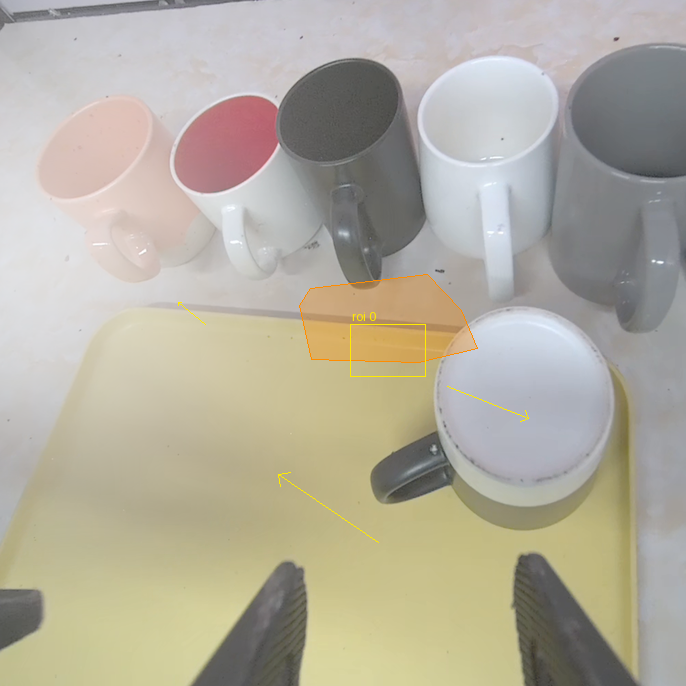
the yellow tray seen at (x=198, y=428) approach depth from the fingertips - 190 millimetres
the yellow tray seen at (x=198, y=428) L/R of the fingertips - left
